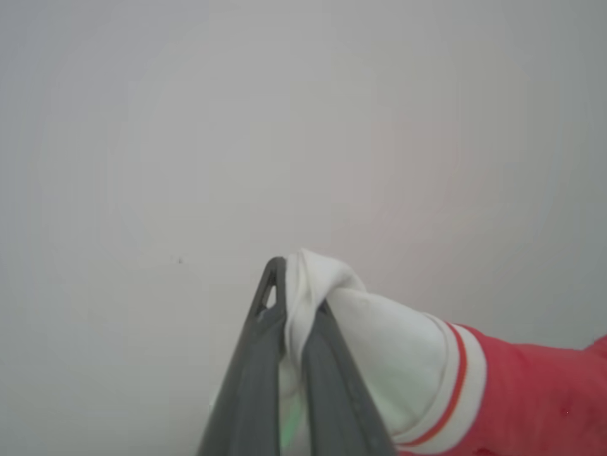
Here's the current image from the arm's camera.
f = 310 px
Relative to the camera, point column 492, row 107 sits at a depth of 368 mm.
From where the picture was taken, point column 135, row 391 is about 457 mm away.
The distance from the camera to point column 18, row 304 is 372 mm.
Point column 318, row 209 is at a depth of 383 mm.
The camera's distance to point column 337, row 246 comes out to 407 mm.
